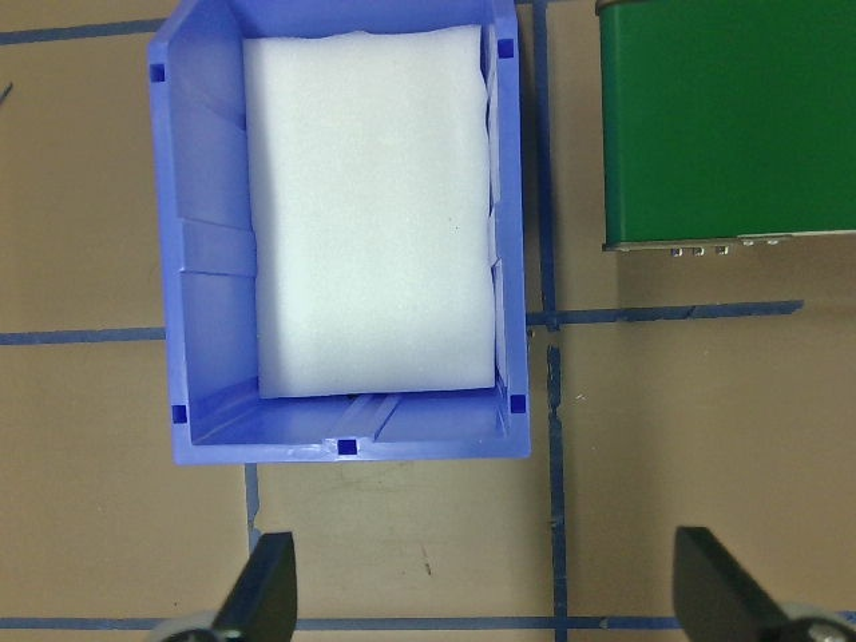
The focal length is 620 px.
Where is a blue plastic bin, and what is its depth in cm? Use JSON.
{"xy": [224, 424], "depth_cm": 38.9}
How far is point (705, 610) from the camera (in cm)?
12.5
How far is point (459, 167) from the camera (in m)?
0.44
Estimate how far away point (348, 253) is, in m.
0.44
